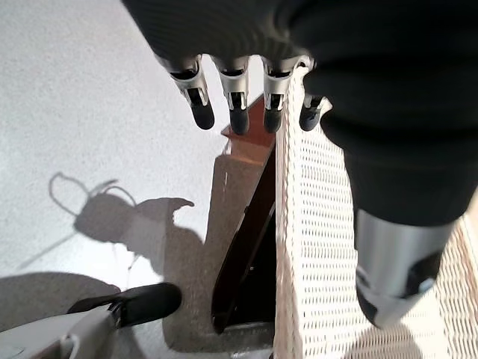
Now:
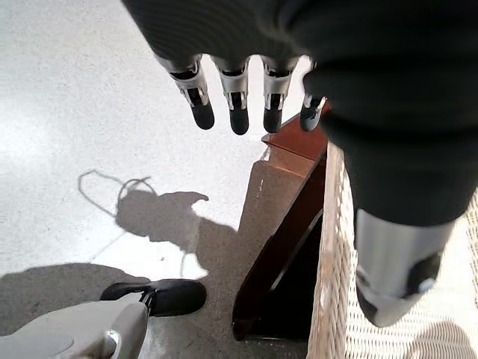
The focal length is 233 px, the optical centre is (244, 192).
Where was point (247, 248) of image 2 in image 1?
[218, 243]
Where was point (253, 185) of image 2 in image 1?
[218, 179]
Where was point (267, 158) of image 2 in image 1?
[228, 152]
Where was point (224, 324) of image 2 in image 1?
[203, 321]
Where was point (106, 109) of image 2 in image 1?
[47, 117]
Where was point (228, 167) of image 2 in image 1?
[189, 164]
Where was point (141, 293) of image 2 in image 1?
[109, 304]
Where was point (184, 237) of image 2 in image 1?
[151, 240]
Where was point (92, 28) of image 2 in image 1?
[21, 32]
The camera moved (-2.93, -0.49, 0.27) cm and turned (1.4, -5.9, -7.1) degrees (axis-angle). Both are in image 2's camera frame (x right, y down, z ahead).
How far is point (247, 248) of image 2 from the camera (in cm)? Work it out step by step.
Match in image 1: (218, 243)
Lens distortion: small
With the camera's turn undone = (218, 243) rotated by (-1.4, 5.9, 7.1) degrees = (236, 246)
Shift in x = 236 - 247 = -11 px
Pixels from centre = 236 - 244 = -8 px
Depth = (focal length * move right - pixels from centre * move ahead) / shift = (233 * (-2.93) - (-8) * 0.27) / (-11) = (-682.69 - (-2.16)) / (-11) = -680.53 / (-11) = 61.9 cm
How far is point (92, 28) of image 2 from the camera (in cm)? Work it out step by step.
Match in image 1: (21, 32)
Lens distortion: small
With the camera's turn undone = (21, 32) rotated by (-1.4, 5.9, 7.1) degrees = (84, 30)
Shift in x = 84 - 92 = -8 px, too small to triangulate
Estimated depth ~ 61.5 cm
